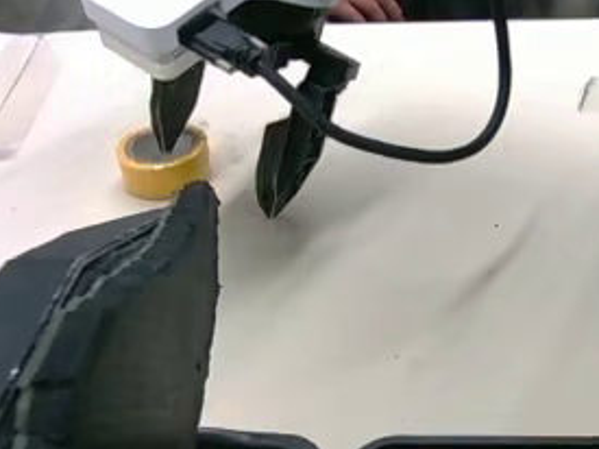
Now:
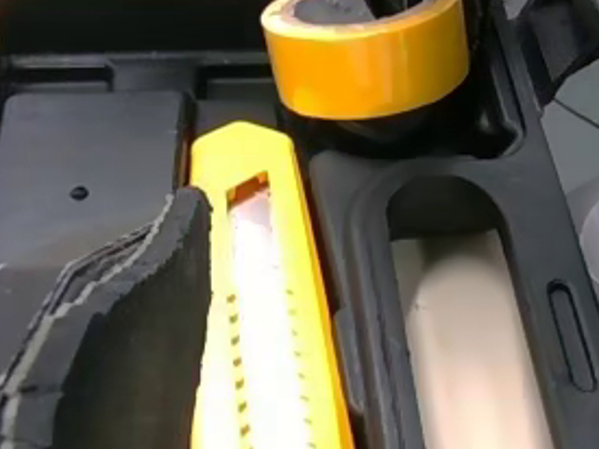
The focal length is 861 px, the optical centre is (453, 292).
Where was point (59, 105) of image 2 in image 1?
out of view
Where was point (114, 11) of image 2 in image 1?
out of view
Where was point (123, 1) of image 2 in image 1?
out of view
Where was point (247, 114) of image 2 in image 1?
out of view
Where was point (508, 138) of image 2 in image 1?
out of view
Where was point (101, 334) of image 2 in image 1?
on the gripper
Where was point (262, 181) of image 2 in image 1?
out of view
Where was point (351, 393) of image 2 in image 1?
out of view
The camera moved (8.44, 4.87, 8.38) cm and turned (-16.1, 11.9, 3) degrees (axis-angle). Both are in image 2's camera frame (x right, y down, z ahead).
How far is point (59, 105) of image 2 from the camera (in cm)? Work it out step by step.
Same point in image 1: out of view, so can't triangulate
Depth by eye ≈ 20.6 cm
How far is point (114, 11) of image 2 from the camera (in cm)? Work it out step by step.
Same point in image 1: out of view, so can't triangulate
Depth by eye ≈ 21.7 cm
